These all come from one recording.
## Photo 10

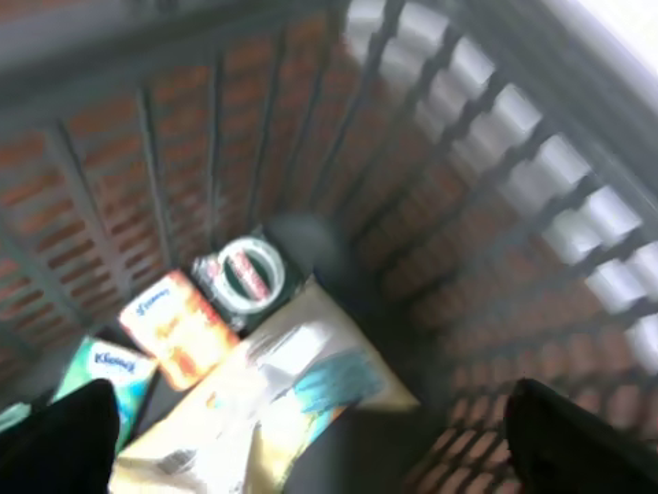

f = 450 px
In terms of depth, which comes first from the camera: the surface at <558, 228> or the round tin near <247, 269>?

The surface at <558, 228>.

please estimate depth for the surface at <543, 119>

22.6 cm.

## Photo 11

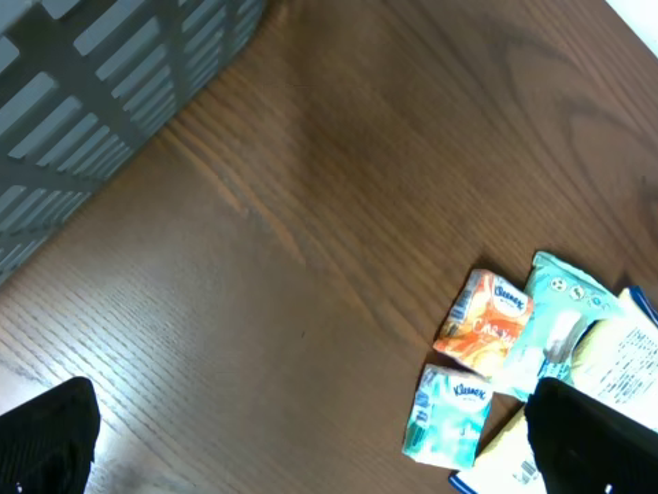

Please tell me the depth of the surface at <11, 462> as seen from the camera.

7.0 cm.

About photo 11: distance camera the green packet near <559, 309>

36.4 cm.

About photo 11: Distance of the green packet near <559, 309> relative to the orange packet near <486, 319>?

6.7 cm.

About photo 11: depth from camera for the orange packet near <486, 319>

34.7 cm.

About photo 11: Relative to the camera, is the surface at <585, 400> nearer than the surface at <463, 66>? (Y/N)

Y.

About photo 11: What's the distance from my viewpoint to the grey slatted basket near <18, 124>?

13.0 cm.

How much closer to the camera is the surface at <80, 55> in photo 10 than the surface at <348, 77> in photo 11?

20.6 cm.

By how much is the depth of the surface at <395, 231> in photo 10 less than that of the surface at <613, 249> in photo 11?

6.0 cm.

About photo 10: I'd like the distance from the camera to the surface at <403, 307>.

38.8 cm.

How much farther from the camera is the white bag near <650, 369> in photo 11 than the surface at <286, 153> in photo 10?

5.1 cm.

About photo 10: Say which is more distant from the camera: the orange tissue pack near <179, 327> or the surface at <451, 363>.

The surface at <451, 363>.

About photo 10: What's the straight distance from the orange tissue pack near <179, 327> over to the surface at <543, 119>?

27.0 cm.

